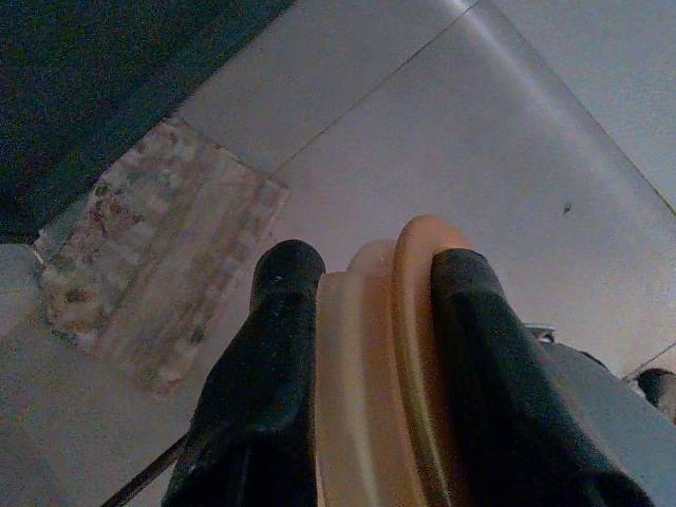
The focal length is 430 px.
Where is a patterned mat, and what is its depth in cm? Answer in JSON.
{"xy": [158, 255], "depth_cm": 72.8}
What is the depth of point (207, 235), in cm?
71.9
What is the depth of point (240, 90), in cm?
71.1
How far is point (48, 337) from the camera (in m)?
0.76
